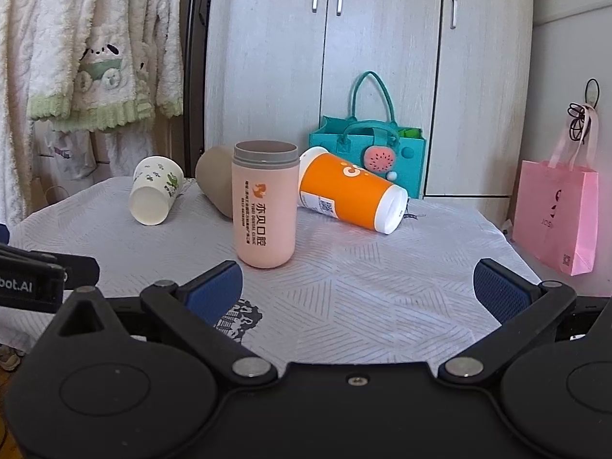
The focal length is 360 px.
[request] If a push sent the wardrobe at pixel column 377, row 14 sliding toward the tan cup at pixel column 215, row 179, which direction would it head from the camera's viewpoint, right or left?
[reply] left
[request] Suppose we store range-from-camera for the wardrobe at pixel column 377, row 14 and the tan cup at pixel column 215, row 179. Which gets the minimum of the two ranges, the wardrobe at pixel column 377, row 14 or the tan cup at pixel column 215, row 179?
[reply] the tan cup
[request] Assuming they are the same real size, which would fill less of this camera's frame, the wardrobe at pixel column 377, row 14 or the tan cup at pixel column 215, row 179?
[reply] the wardrobe
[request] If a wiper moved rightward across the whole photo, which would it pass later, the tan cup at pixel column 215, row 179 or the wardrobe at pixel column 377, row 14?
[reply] the wardrobe
